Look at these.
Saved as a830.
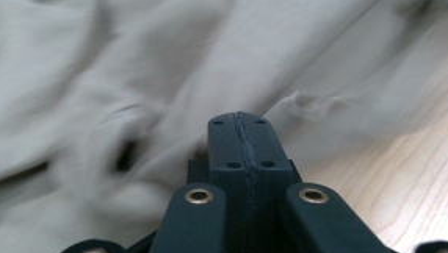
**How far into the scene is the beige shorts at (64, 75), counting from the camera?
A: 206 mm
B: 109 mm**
A

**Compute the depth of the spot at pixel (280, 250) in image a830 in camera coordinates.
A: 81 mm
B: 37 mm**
A

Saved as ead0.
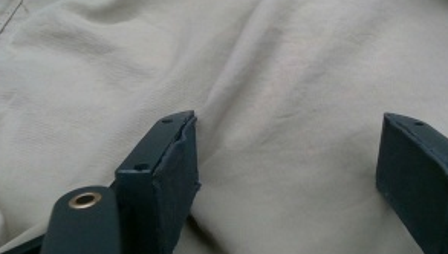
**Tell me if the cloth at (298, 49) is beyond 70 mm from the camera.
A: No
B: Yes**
B

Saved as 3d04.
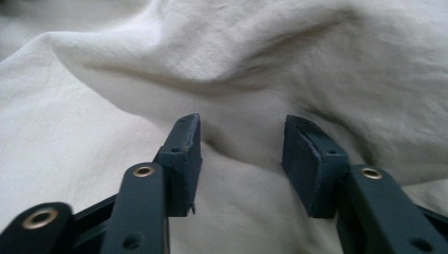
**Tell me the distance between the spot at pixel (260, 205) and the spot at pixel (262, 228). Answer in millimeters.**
9 mm

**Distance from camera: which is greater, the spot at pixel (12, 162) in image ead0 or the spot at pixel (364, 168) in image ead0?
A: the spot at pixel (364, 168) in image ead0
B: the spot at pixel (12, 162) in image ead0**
B

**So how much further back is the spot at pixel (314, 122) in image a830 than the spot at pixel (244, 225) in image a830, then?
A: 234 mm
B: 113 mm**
B

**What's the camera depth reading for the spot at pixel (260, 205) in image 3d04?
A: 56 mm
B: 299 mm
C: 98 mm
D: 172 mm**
C

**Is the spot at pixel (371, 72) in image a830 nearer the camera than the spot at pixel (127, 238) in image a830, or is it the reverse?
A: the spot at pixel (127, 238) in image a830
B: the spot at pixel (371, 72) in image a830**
A

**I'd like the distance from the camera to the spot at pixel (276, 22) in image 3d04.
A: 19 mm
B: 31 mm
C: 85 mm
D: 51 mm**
C

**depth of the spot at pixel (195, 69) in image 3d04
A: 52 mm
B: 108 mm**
B

